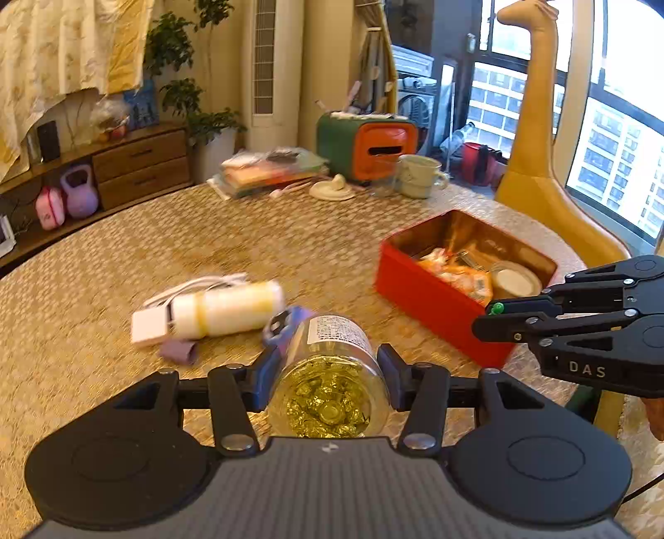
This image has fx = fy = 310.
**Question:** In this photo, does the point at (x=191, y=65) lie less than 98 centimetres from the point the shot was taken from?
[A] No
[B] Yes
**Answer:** [A] No

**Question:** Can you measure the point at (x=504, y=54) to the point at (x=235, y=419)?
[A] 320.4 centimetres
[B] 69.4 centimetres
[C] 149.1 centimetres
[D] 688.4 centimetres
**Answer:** [A] 320.4 centimetres

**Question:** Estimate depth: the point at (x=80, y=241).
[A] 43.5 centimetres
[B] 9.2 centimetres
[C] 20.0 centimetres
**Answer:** [A] 43.5 centimetres

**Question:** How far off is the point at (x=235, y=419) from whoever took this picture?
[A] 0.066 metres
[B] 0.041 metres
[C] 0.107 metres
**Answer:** [A] 0.066 metres

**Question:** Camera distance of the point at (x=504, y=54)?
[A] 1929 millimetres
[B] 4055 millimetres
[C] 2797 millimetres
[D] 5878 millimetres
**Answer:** [A] 1929 millimetres

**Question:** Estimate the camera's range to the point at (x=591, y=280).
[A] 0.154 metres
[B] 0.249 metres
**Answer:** [A] 0.154 metres

